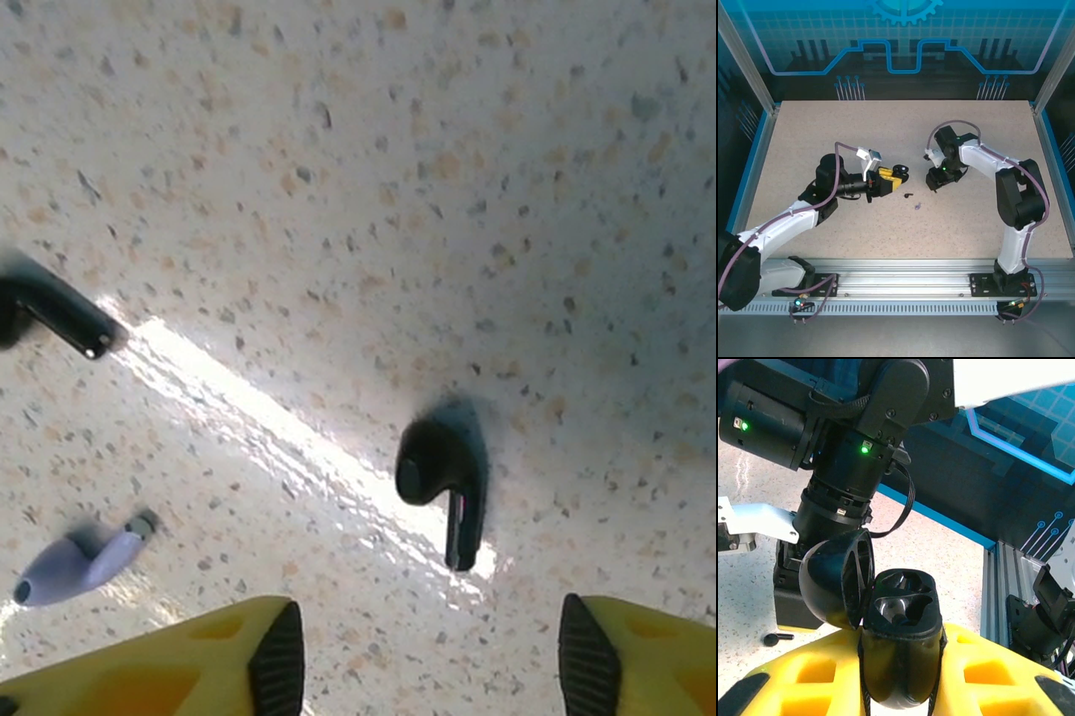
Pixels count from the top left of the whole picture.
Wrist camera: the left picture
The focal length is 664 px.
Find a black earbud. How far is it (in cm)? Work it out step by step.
Position in the image: (445, 468)
Endpoints: (405, 429), (480, 539)
Size in the image = √((480 − 405)² + (539 − 429)²) = 133 px
Real size ≈ 2.6 cm
Depth = focal length × real size / size in the image = 664 × 2.6 / 133 = 13.0 cm
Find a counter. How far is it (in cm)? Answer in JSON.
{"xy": [690, 223], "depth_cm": 10.7}
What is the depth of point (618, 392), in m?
0.117
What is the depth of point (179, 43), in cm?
11.7
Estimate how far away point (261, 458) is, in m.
0.137
